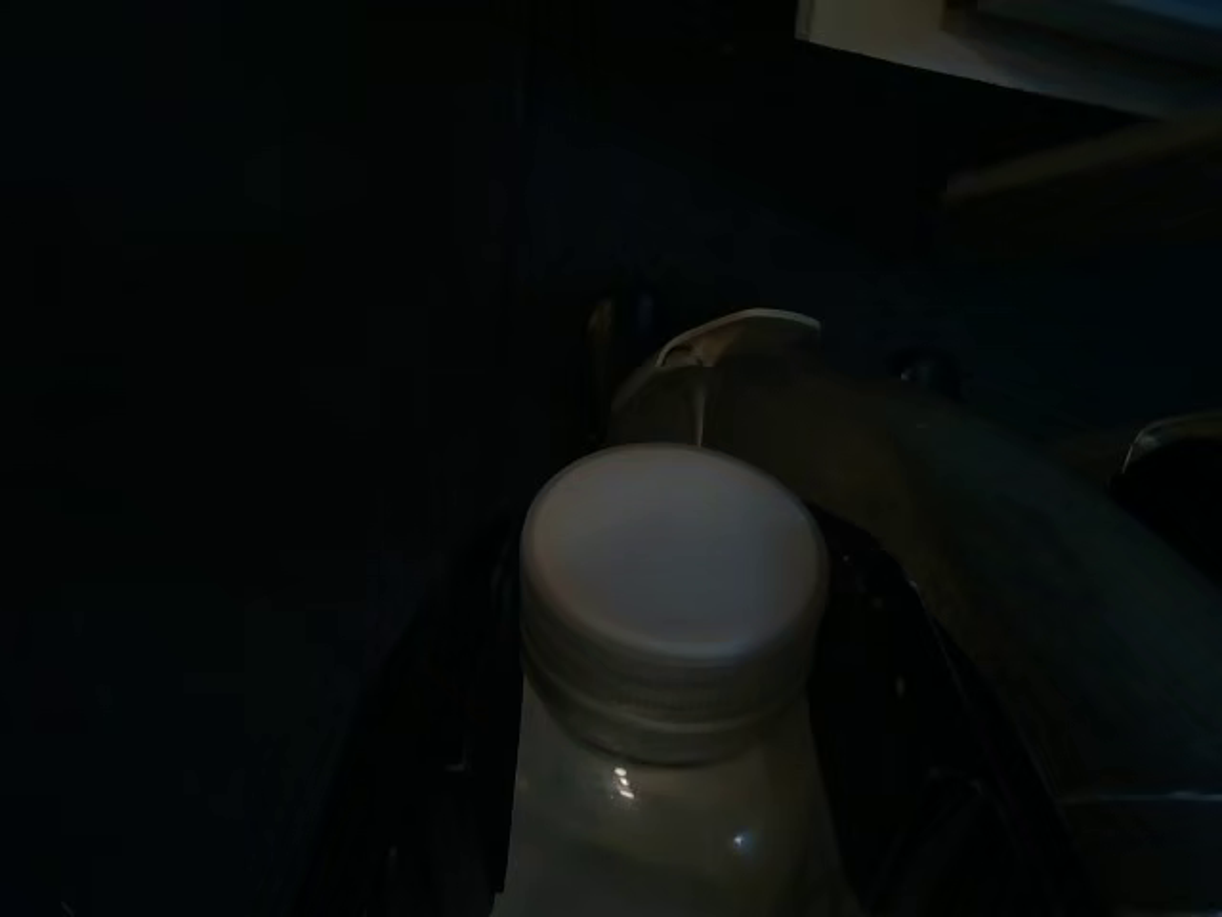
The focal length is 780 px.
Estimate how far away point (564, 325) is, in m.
0.549
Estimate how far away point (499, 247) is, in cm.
53.3
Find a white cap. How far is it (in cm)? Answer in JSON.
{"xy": [673, 575], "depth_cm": 8.4}
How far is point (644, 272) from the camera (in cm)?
55.3
